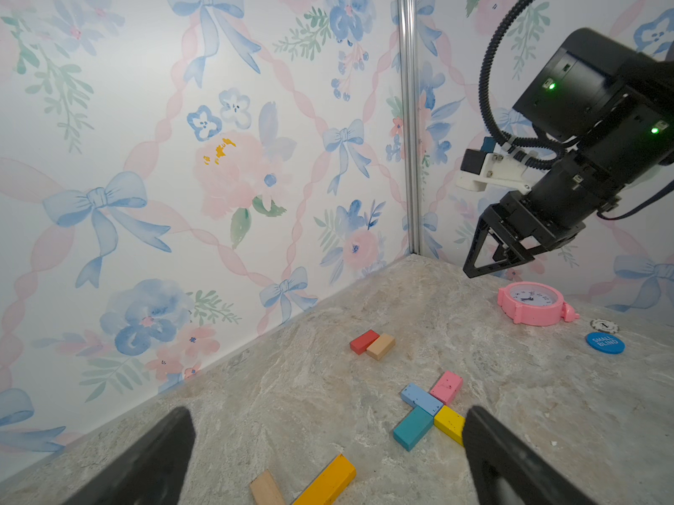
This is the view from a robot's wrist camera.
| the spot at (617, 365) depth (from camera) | 47cm |
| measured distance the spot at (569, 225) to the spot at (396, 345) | 38cm |
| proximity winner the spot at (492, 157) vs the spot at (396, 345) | the spot at (492, 157) |
